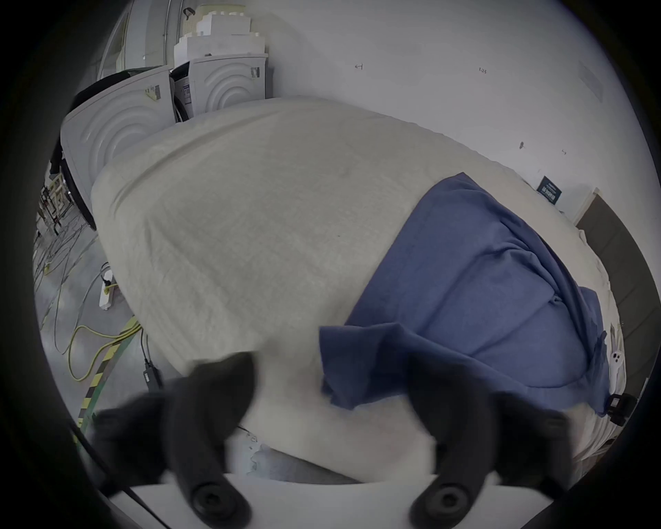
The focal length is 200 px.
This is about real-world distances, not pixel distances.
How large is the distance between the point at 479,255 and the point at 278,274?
22.5cm

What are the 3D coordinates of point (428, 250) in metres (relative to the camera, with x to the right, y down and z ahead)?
(0.100, -0.015, 0.186)

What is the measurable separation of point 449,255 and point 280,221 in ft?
0.599

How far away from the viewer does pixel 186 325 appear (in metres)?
0.124

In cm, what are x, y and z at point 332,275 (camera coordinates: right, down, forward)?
(0.1, 0.9, 16.3)

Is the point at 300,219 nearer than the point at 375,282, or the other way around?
the point at 375,282

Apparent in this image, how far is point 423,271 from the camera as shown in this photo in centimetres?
17.1

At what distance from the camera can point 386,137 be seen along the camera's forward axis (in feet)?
1.361

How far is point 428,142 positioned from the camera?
0.491m

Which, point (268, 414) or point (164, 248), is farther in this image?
point (164, 248)

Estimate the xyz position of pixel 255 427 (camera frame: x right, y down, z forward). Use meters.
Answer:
(-0.051, 0.108, 0.094)

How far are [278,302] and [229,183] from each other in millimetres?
193

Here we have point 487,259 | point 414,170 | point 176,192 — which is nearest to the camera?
point 487,259

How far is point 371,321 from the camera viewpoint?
0.141 metres

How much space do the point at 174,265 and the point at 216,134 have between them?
16.49 inches

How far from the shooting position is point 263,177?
0.798 feet

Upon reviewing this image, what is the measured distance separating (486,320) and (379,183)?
0.733ft

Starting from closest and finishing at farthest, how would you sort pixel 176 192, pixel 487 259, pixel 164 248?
pixel 164 248
pixel 487 259
pixel 176 192

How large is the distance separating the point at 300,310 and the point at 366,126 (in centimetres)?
56.4

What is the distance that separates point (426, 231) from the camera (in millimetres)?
205

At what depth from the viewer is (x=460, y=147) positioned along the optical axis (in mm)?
605

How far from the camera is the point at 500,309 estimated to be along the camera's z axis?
14.9 centimetres

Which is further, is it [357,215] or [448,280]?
[357,215]
